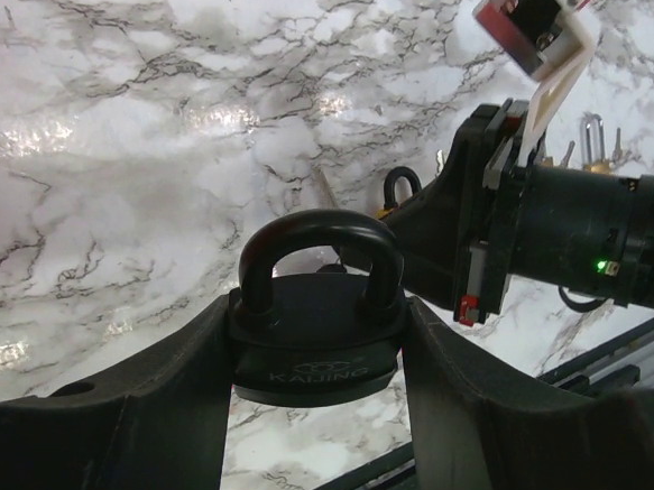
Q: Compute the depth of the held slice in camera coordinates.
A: not in view
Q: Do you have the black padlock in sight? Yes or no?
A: yes
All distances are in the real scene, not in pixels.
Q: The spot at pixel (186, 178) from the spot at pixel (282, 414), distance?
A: about 17.5 cm
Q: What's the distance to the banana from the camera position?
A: banana not visible
